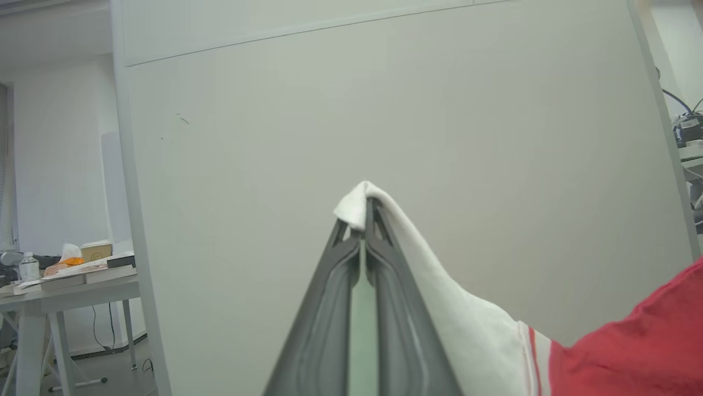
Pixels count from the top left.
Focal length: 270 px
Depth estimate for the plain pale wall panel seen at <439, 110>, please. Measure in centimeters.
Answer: 51.3
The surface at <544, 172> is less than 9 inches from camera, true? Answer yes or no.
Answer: no
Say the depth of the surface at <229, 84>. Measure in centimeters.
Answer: 49.0
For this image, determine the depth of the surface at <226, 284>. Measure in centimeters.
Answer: 50.8
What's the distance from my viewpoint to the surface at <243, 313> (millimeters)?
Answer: 512
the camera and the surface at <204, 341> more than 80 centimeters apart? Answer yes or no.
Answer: no
